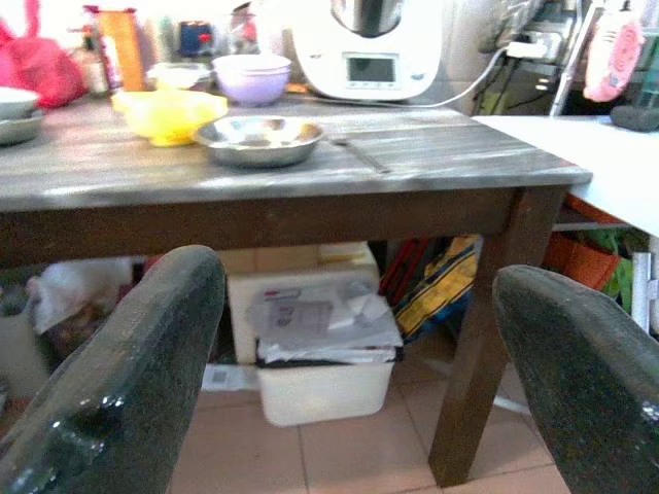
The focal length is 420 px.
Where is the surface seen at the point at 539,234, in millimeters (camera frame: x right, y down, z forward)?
(285, -16, 575)

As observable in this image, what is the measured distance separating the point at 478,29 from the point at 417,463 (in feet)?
3.542

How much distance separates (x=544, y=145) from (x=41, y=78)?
79.8 centimetres

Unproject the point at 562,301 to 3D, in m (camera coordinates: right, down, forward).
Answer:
(0.043, 0.010, 0.077)

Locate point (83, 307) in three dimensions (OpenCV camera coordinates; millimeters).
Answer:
(-601, 149, 1006)

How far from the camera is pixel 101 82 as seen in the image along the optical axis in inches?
30.49

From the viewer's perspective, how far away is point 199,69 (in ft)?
2.488

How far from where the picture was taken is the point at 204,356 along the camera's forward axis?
0.089m

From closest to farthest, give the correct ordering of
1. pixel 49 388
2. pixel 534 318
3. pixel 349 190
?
pixel 49 388
pixel 534 318
pixel 349 190

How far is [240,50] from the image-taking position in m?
0.927

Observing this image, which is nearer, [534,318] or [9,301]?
[534,318]

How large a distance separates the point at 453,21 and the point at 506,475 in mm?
1092

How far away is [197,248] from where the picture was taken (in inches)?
3.66

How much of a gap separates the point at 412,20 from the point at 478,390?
72.9 centimetres

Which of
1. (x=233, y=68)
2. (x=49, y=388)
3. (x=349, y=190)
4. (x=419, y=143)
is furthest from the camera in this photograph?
(x=233, y=68)

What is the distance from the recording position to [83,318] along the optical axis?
995mm

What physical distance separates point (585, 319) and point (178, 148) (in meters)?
0.527

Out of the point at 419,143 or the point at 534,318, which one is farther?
the point at 419,143

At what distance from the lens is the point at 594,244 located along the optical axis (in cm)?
104.8

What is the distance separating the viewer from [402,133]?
0.646 meters

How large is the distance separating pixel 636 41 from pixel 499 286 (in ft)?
3.049

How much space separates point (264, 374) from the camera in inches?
34.57

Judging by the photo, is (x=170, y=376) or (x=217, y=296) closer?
(x=170, y=376)
